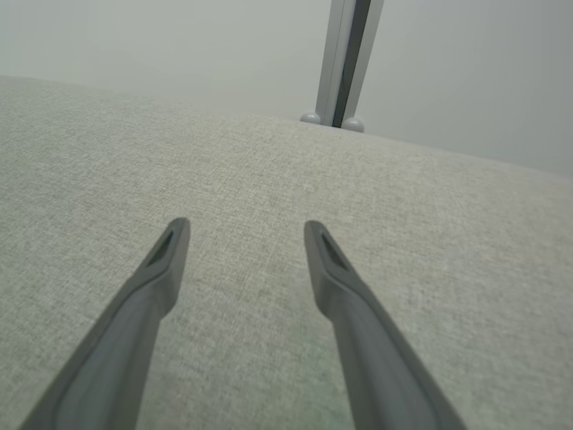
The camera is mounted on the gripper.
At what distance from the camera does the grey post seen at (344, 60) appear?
I'd estimate 0.489 m.

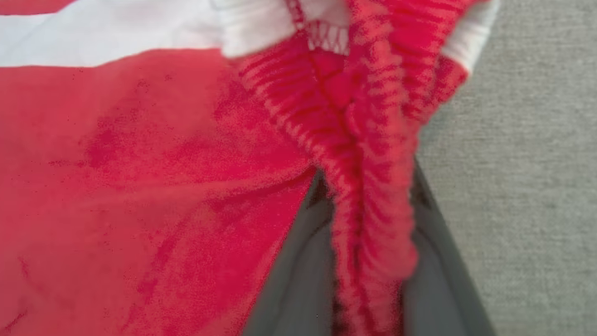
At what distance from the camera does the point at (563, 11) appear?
I'd estimate 0.123 m.

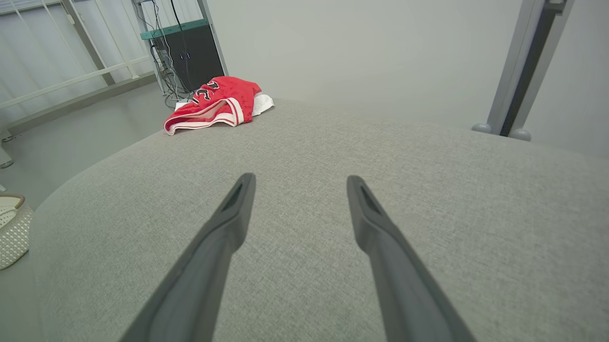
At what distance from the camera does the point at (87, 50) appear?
I'd estimate 1.882 m.

